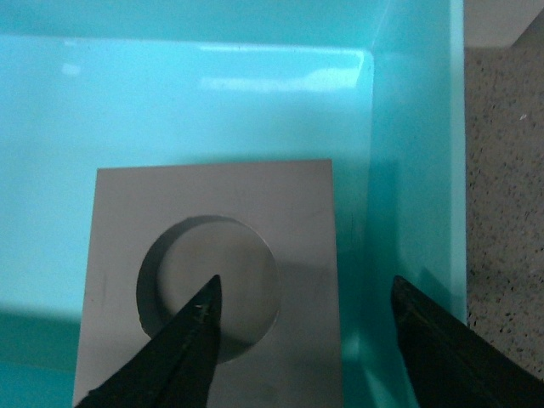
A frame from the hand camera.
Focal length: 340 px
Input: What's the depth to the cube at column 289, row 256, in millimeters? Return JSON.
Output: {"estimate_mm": 116}
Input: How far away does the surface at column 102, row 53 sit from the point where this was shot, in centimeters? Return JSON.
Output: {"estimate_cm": 23.4}
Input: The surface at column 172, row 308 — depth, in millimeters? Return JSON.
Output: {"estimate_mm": 125}
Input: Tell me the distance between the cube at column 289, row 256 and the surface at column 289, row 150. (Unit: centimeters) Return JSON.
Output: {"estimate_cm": 10.5}
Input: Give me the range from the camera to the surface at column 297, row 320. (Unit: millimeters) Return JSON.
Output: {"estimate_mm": 111}
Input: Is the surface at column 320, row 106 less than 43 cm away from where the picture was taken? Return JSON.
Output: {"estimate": true}
